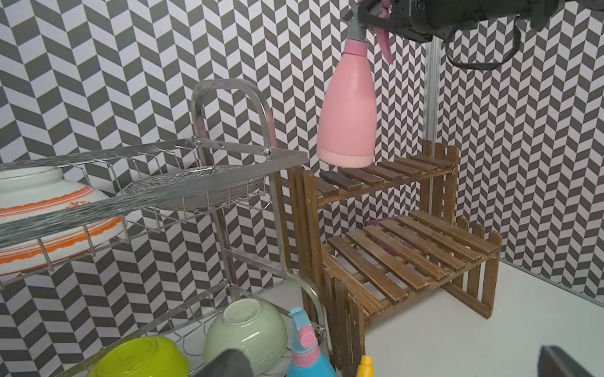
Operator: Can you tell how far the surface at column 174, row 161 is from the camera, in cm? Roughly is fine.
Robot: Its depth is about 56 cm.
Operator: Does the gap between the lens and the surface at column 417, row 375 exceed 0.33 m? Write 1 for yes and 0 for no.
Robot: 1
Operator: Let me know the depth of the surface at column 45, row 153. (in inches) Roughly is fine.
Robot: Somewhere near 20 in.
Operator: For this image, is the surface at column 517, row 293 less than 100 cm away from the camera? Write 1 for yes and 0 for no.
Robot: 1
